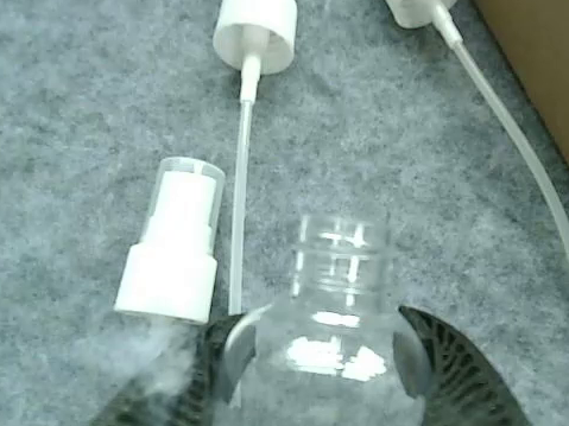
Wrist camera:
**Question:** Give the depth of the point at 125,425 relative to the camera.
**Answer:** Maybe 8.6 centimetres.

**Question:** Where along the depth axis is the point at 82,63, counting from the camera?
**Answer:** Looks like 17.2 centimetres.

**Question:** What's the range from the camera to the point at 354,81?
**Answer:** It's about 16.6 centimetres away.

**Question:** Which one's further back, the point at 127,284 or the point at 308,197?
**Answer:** Farther: the point at 308,197

